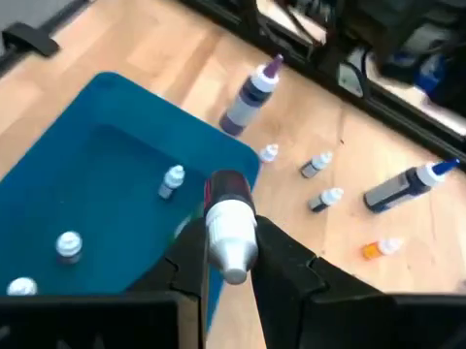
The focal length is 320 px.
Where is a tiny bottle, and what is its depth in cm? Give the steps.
Position in the image: (330, 195)
Endpoints: (309, 208), (342, 189)
Apparent size = √((342 - 309)² + (208 - 189)²) = 38 px
True size ≈ 4.6 cm
Distance from the camera = focal length × true size / apparent size = 320 × 4.6 / 38 = 38.7 cm
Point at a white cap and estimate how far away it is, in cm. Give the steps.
Position in the image: (70, 238)
Endpoints: (69, 231), (69, 256)
Apparent size = 256 - 231 = 25 px
True size ≈ 2.0 cm
Distance from the camera = focal length × true size / apparent size = 320 × 2.0 / 25 = 25.6 cm
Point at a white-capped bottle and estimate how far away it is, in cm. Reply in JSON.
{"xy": [175, 174], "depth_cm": 30.3}
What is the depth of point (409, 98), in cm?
61.0
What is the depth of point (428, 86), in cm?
18.4
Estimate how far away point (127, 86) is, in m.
0.314
